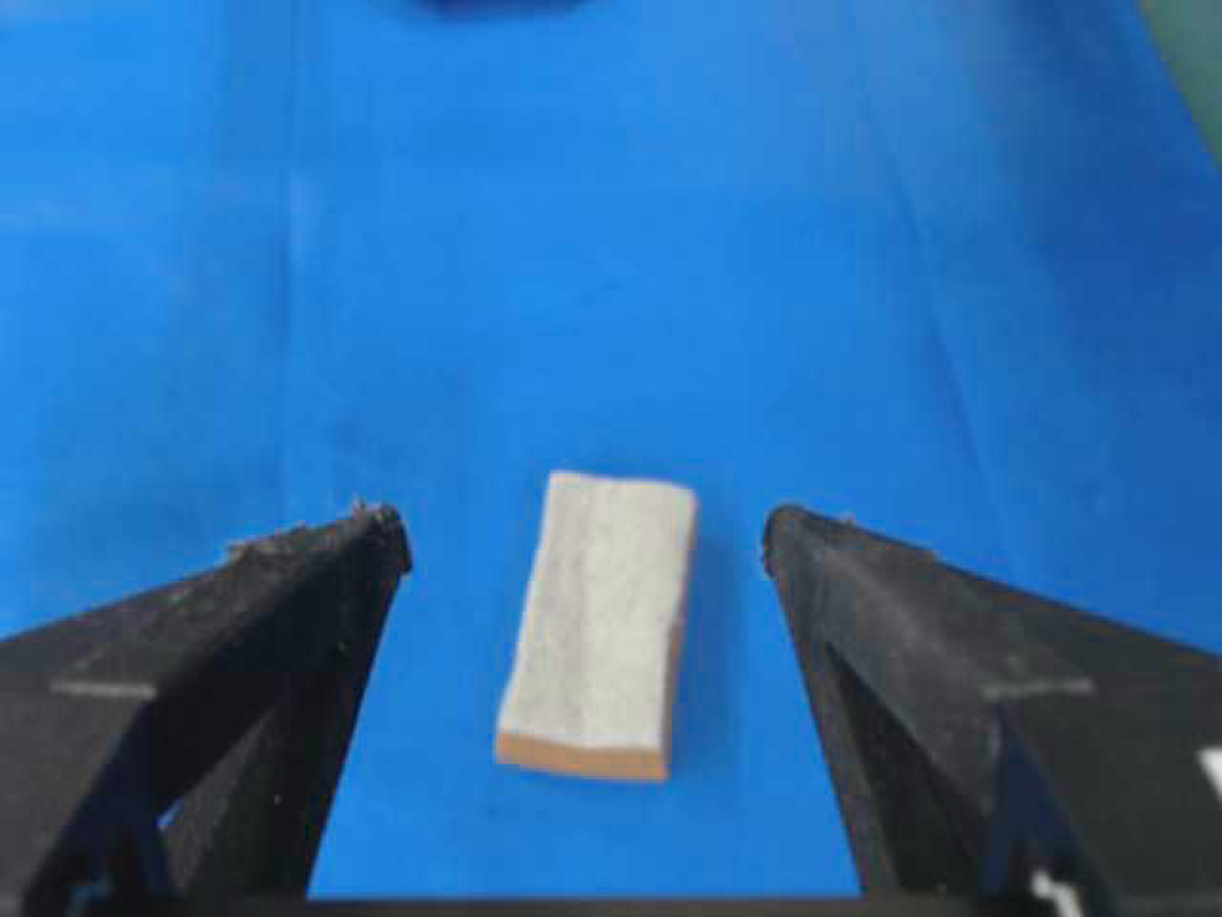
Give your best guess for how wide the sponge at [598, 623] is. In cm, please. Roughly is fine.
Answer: roughly 5 centimetres
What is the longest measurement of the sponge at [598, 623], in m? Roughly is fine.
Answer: roughly 0.11 metres
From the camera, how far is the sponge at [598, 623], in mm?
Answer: roughly 427 millimetres
